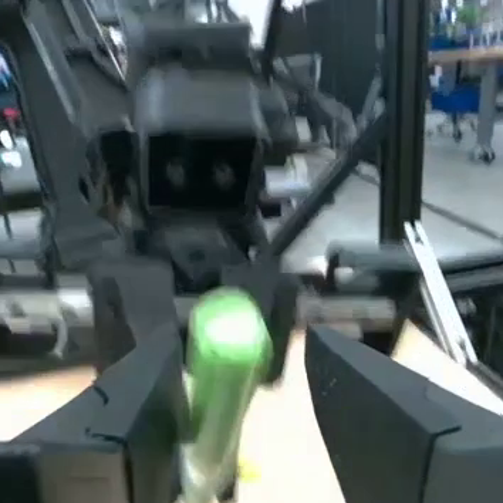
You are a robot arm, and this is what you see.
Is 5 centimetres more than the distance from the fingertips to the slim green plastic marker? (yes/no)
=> yes
